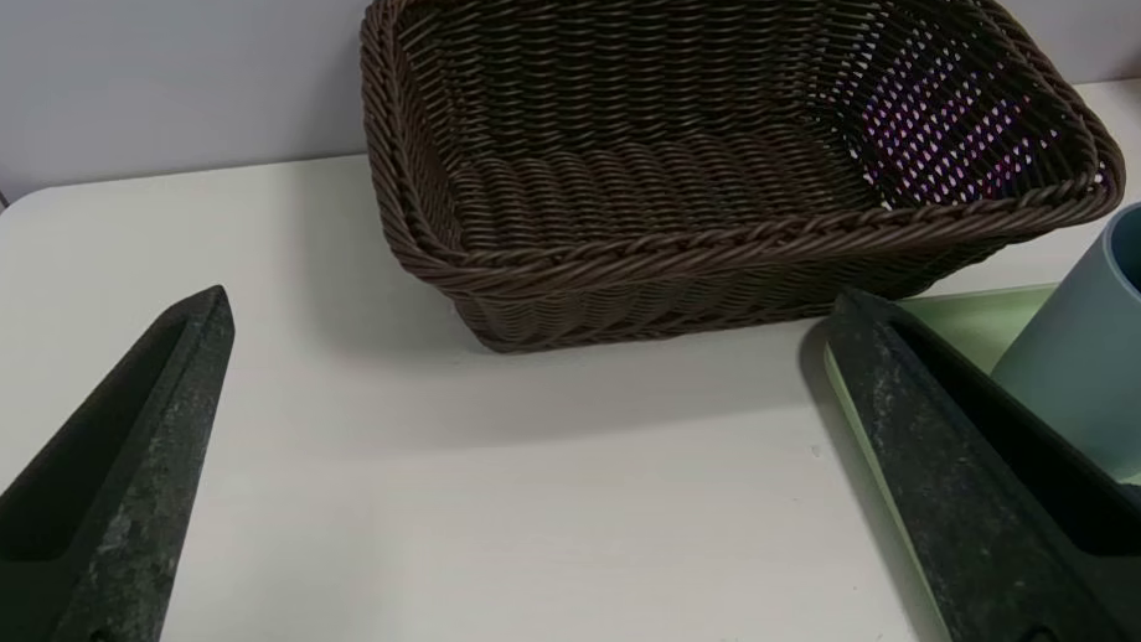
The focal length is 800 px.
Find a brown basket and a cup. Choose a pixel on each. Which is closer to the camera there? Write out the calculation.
Brown basket: pixel (695, 138), depth ≈ 46.2 cm
Cup: pixel (1130, 364), depth ≈ 27.4 cm
Compare the depths: 27.4 < 46.2
Closer to the camera: cup
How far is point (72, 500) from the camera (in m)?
0.079
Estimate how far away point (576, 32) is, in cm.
41.6
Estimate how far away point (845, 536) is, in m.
0.326
